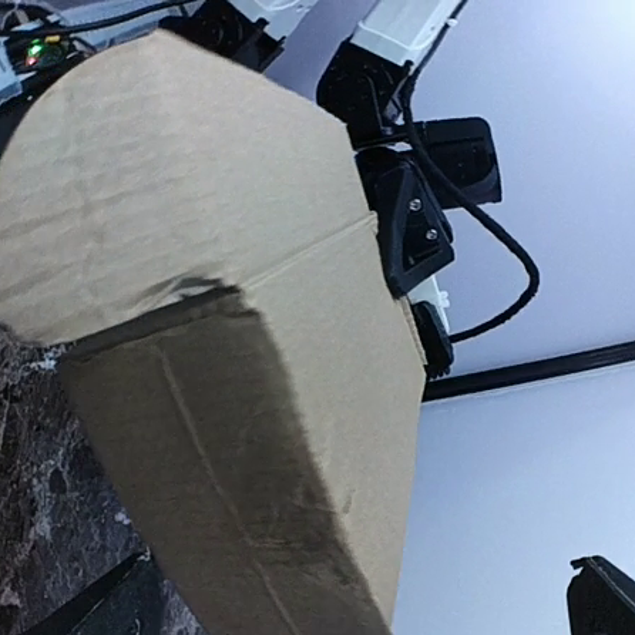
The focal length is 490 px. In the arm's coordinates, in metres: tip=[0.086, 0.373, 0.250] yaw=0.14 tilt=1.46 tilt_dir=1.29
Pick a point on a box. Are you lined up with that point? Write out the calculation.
Box: pixel (182, 227)
Going straight down, the gripper lands at: (316, 592)
Gap right in the image ≈ -0.067 m
Gap up in the image ≈ 0.041 m
Image right, in the arm's axes = (cos(yaw), sin(yaw)) = (cos(0.14), sin(0.14)) = (0.990, 0.140)
Image up, in the arm's axes = (-sin(yaw), cos(yaw)) = (-0.140, 0.990)
Move = gap right × image right + gap up × image up = -0.067 × (0.990, 0.140) + 0.041 × (-0.140, 0.990) = (-0.072, 0.031) m
Goal = tip + move = (0.086, 0.373) + (-0.072, 0.031) = (0.014, 0.404) m
Distance to move = √((-0.072)² + 0.031²) = 0.078 m
Lined up (within 0.02 m)? 0.078 ≥ 0.02, so no
